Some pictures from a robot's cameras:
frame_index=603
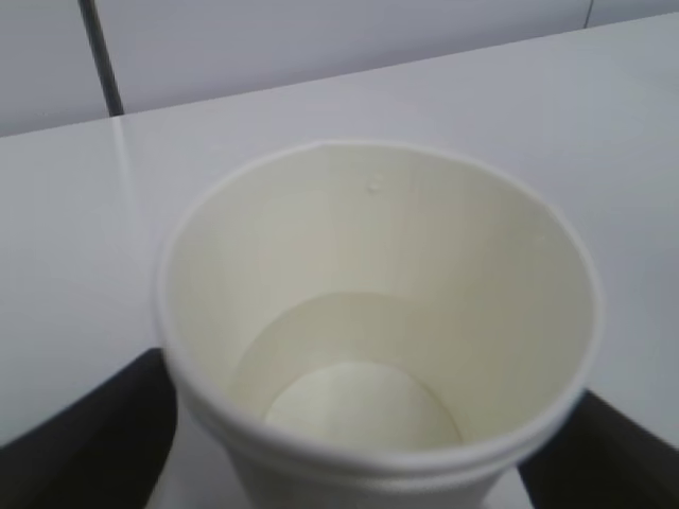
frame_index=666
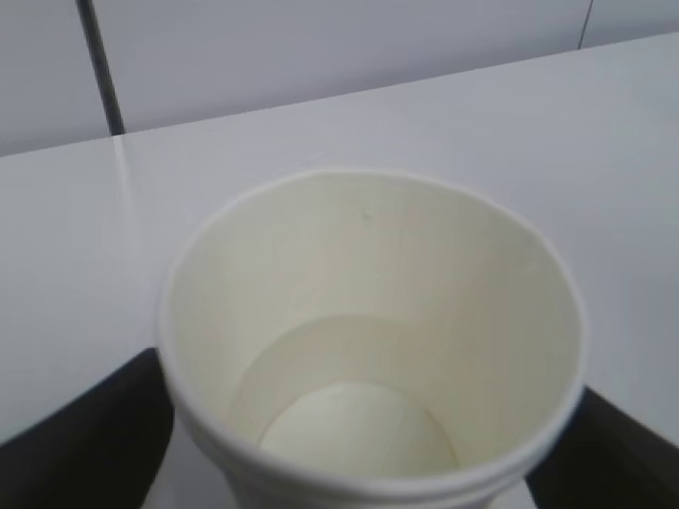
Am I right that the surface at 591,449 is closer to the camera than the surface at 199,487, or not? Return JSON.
{"estimate": true}

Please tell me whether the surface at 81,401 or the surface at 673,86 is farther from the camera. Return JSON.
{"estimate": "surface at 673,86"}

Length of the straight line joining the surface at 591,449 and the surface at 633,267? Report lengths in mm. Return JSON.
{"estimate_mm": 158}

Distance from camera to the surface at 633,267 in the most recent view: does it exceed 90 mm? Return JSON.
{"estimate": true}

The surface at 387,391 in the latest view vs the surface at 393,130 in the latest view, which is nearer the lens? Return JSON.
{"estimate": "surface at 387,391 in the latest view"}

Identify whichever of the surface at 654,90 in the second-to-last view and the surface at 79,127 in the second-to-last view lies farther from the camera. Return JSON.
{"estimate": "surface at 654,90 in the second-to-last view"}

